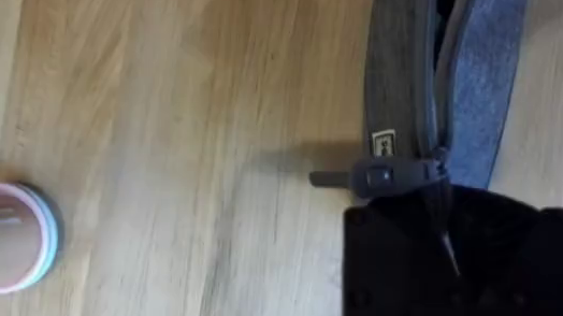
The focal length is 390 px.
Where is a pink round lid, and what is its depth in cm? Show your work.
Pixel: (19, 254)
Endpoints: (30, 185), (30, 286)
Apparent size = 286 - 185 = 101 px
Physical size: about 7.4 cm
Distance from the camera = focal length * physical size / apparent size = 390 * 7.4 / 101 = 28.6 cm
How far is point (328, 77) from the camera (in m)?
0.275
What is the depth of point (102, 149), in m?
0.293
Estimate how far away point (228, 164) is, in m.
0.283
